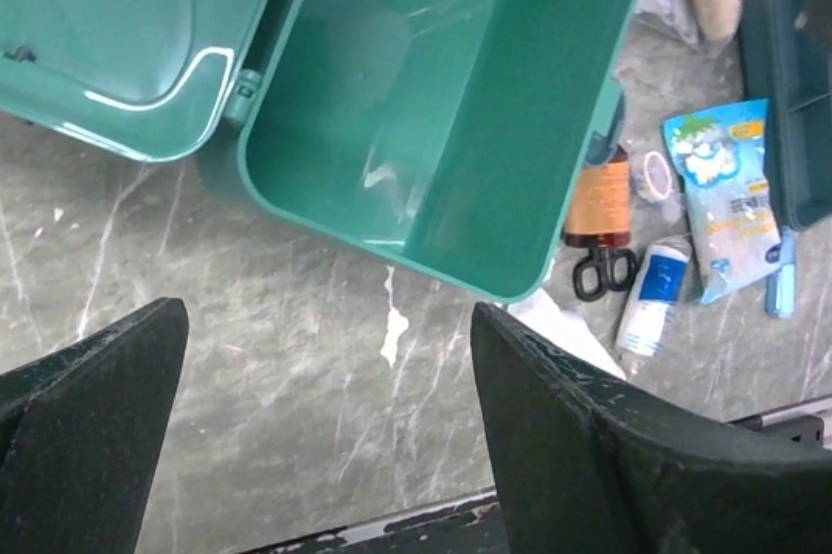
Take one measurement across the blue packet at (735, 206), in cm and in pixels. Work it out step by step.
True span ≈ 14.2 cm
Endpoints: (713, 110), (753, 280)
Span in the image = sqrt((753 - 713)^2 + (280 - 110)^2) = 175 px
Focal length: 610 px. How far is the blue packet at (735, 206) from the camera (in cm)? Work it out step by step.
Depth = focal length * true span / span in the image = 610 * 14.2 / 175 = 49.5 cm
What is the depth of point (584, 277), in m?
0.46
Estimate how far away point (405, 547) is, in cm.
41.4
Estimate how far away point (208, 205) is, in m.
0.34
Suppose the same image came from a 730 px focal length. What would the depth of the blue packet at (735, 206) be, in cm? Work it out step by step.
Depth = focal length * true span / span in the image = 730 * 14.2 / 175 = 59.2 cm
